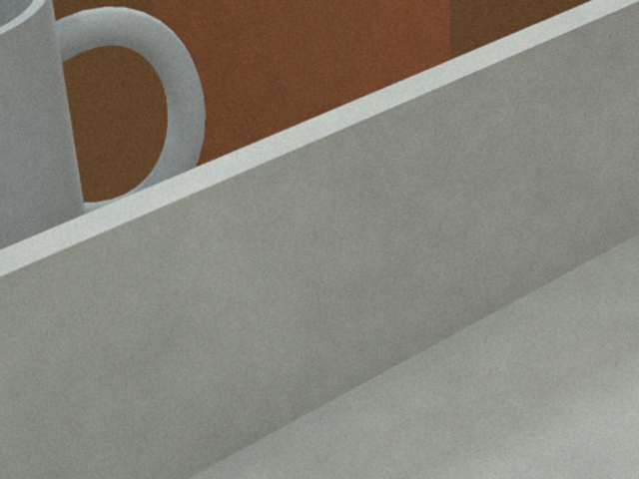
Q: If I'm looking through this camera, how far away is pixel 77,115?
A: 2514mm
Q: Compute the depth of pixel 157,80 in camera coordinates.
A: 2606mm
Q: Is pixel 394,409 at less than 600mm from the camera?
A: yes
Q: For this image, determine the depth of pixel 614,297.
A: 426mm
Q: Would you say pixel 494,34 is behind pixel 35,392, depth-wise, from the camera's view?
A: yes
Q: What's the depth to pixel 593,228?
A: 438mm
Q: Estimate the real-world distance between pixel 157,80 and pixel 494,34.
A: 566mm
